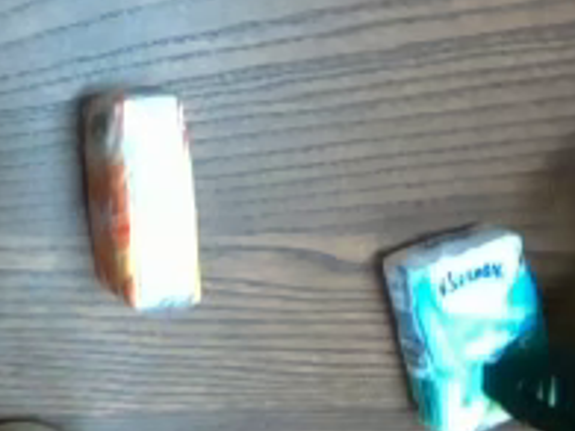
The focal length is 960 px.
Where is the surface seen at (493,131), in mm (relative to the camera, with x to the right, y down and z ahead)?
(82, -36, 434)

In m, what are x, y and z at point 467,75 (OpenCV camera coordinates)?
(0.071, -0.059, 0.426)

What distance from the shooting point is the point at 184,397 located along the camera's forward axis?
39.9 cm

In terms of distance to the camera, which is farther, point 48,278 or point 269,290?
point 269,290

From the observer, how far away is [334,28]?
402 millimetres

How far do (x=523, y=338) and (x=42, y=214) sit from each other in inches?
7.83

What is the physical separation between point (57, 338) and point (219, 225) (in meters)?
0.08

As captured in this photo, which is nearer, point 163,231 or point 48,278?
point 163,231

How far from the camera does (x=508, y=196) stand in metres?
0.44

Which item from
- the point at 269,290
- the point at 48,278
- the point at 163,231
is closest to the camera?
the point at 163,231

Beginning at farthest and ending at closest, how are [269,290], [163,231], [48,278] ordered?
[269,290] → [48,278] → [163,231]

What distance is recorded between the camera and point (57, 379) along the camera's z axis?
0.38m

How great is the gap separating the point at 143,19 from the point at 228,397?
0.517 ft

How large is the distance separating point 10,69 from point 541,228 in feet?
0.77

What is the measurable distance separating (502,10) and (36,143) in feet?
0.67

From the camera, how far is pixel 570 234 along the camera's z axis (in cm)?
45.4

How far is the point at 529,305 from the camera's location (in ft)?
1.39

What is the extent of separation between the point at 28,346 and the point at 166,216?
0.295ft

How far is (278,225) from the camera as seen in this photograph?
40.4 cm

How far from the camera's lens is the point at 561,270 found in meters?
0.46

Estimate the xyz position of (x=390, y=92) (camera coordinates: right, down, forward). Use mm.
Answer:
(40, -51, 415)

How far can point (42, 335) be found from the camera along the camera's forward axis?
374 millimetres
